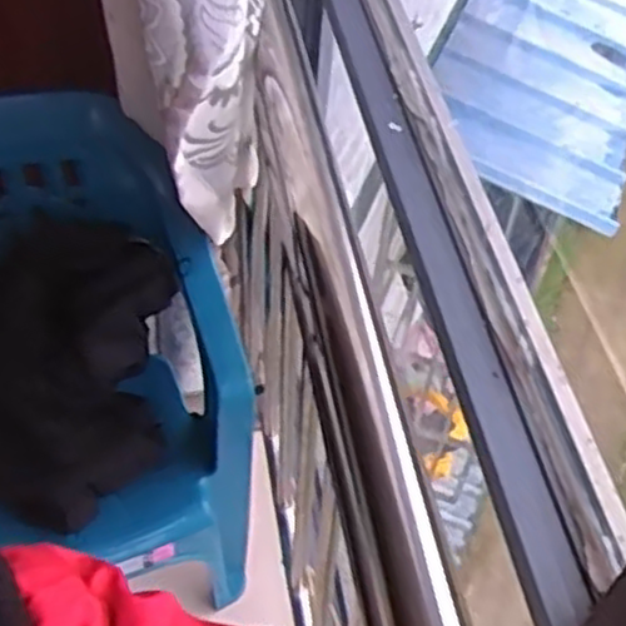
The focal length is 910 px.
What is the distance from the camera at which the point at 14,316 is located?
1131mm

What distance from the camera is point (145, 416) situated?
1.245m

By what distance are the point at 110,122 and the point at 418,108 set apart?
19.72 inches

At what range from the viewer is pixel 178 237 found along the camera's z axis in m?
1.225

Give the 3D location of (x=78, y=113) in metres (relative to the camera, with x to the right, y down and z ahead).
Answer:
(-0.295, -0.251, 1.137)

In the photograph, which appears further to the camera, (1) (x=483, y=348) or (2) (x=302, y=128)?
(2) (x=302, y=128)

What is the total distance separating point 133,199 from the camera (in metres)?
1.213

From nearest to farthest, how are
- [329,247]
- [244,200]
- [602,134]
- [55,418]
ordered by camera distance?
[329,247] < [55,418] < [244,200] < [602,134]

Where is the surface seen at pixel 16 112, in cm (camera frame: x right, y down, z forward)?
(-37.5, -25.4, 114.6)

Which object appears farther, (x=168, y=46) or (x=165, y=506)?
(x=165, y=506)

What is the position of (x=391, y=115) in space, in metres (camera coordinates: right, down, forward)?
(0.068, -0.171, 0.775)

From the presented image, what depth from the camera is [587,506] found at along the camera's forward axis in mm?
545

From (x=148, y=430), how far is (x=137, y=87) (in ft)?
1.507

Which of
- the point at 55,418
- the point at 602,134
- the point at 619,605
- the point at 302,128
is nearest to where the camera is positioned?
the point at 619,605

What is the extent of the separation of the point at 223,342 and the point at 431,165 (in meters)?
0.567

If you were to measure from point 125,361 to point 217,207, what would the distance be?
0.278 m

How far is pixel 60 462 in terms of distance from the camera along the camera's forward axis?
1142mm

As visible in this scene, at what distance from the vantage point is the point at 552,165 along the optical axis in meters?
2.570

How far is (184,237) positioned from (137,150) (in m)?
0.140

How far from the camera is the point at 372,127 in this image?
783mm

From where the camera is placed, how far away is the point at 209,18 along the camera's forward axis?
2.101ft

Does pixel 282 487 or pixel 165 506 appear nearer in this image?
pixel 165 506

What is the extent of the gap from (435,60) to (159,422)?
1888 mm
